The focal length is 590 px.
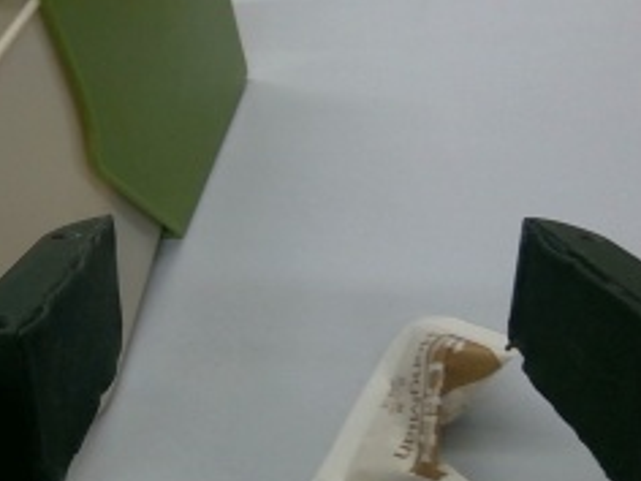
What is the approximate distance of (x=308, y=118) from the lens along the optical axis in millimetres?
288

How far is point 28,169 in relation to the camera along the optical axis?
0.14 meters

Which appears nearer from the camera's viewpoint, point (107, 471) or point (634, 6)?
point (107, 471)

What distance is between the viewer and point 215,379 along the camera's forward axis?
0.649 ft

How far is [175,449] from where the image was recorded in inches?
7.20

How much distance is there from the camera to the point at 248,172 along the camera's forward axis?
26.6 cm

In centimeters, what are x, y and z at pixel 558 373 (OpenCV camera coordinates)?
(3.4, 1.9, 9.0)

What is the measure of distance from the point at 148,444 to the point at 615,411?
0.15m

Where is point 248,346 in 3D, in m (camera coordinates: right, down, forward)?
(-0.025, 0.037, 0.205)

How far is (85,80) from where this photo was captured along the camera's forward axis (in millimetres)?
164

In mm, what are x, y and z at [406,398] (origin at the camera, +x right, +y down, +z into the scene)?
(24, 45, 174)

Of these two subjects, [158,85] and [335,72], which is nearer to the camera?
[158,85]

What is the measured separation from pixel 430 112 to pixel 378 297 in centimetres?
10.8

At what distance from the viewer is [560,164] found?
24.7 centimetres

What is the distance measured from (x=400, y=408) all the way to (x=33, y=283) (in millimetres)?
125

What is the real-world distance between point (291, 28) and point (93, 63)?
0.20m

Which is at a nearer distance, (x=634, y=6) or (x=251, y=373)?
(x=251, y=373)

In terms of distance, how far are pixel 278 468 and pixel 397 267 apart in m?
0.08

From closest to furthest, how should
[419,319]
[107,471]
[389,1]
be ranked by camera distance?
[107,471]
[419,319]
[389,1]

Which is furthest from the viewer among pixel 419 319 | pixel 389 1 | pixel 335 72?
pixel 389 1

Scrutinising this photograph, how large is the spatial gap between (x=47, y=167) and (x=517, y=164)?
182 millimetres

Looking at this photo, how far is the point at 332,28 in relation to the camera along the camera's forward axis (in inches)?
13.50

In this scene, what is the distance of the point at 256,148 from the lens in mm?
278
